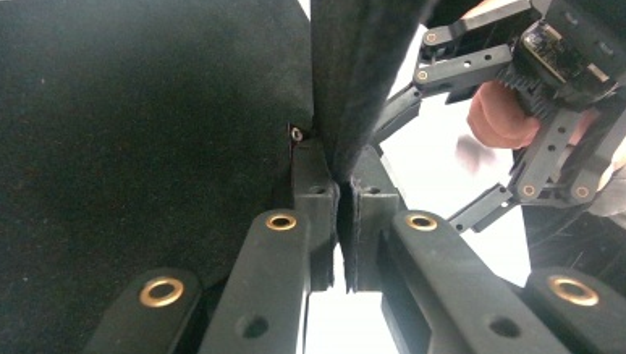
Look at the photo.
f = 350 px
The range from the camera to the spot at pixel (x=343, y=225) is 9.7 cm.
Given the wide black panel @ (x=128, y=152) and the spot at pixel (x=4, y=134), the farther one from the lens is the wide black panel @ (x=128, y=152).
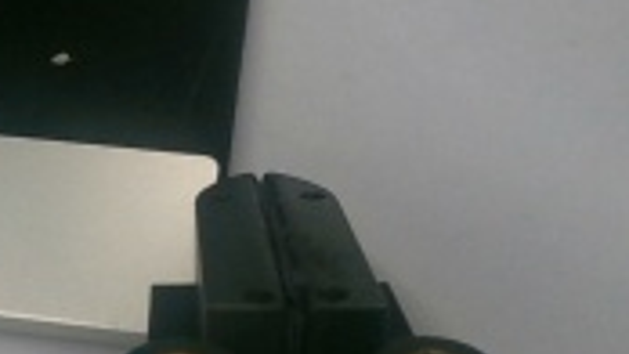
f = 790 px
The range from the camera to the spot at pixel (x=153, y=251) is 9.5 cm.
Given the spot at pixel (x=598, y=66) and the spot at pixel (x=12, y=326), the farther one from the lens is the spot at pixel (x=598, y=66).
